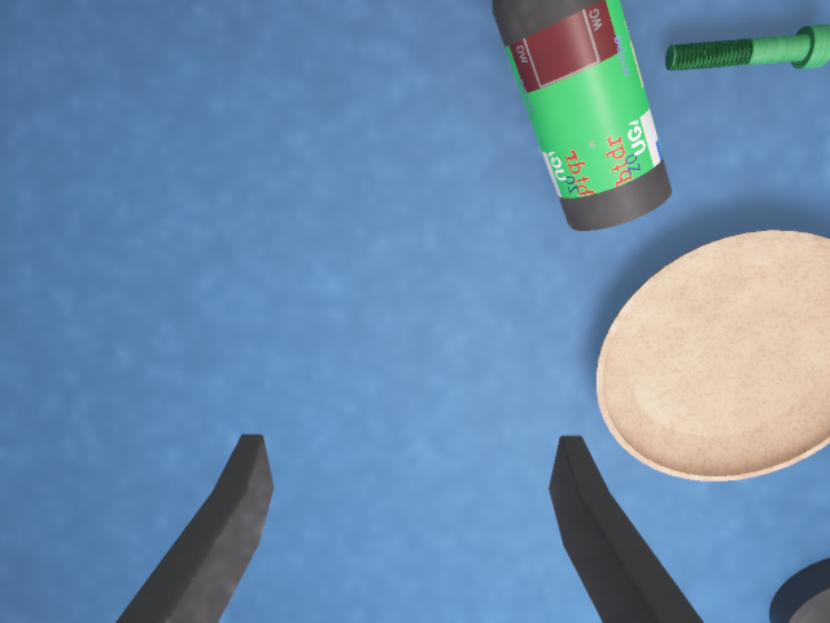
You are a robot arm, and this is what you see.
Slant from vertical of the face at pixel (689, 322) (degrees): 90
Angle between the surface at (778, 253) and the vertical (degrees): 62
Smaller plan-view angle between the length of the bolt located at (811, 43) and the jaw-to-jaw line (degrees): 4
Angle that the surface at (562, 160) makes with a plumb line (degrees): 36
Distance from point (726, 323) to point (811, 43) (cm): 13
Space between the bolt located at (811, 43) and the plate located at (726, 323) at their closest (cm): 7
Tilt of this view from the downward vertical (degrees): 24
